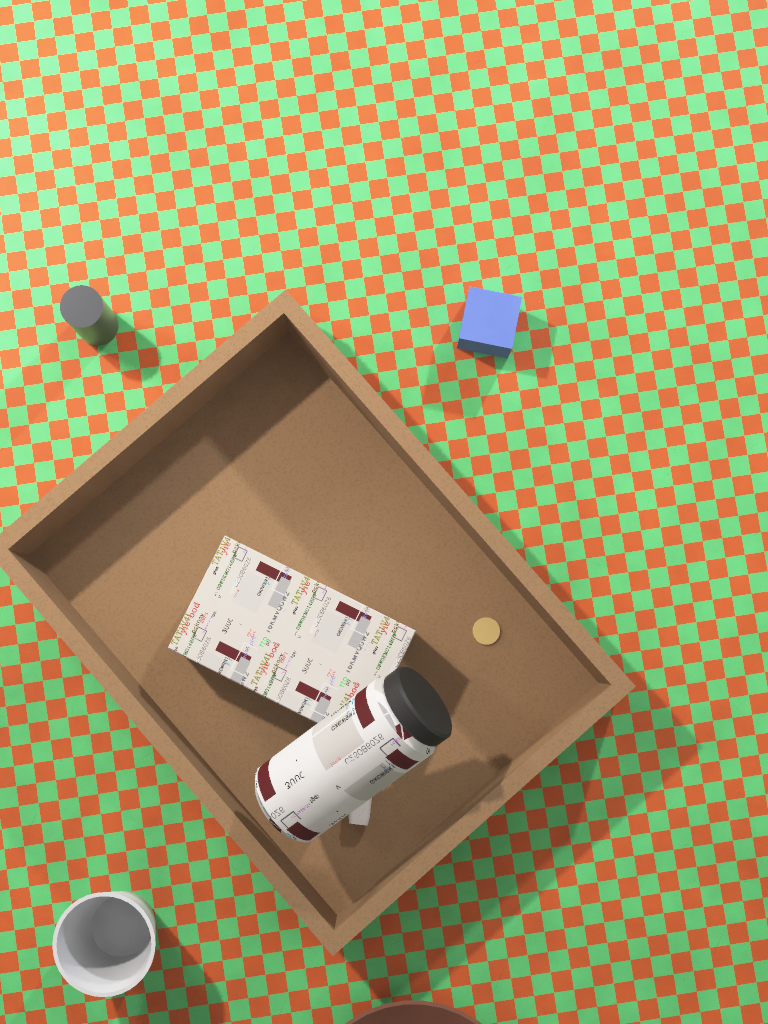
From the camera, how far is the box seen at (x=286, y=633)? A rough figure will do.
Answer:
1.2 metres
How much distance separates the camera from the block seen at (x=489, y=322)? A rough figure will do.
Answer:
1.3 metres
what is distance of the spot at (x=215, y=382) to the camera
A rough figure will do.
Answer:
1.2 metres
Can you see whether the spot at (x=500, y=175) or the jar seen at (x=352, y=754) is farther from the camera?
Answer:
the spot at (x=500, y=175)
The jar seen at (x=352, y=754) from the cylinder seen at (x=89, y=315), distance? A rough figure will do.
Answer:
0.4 metres
